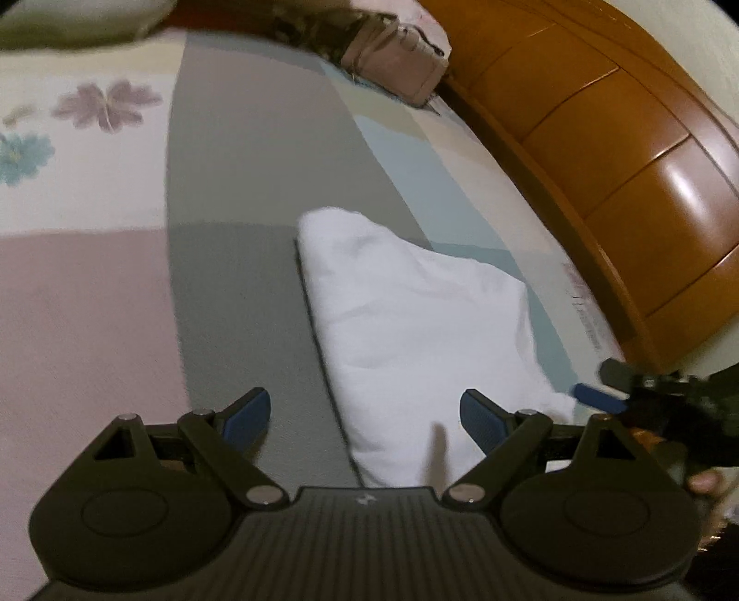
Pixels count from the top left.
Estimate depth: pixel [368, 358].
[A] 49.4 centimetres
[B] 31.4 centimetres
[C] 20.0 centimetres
C

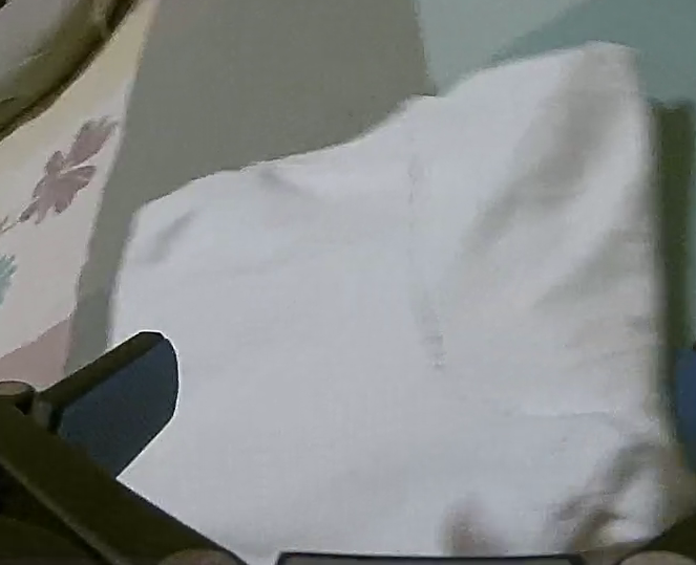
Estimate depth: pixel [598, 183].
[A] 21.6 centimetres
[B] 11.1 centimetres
A

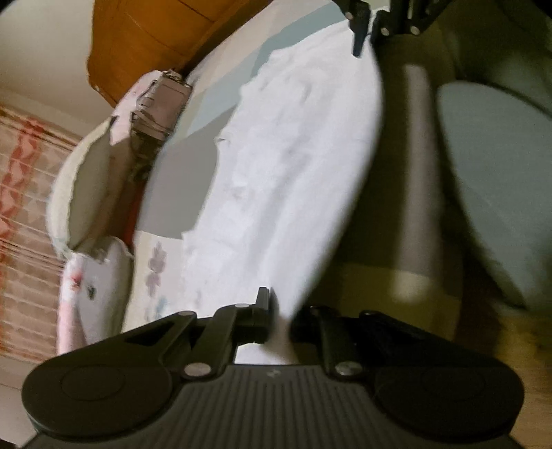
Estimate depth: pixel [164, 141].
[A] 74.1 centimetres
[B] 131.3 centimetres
A

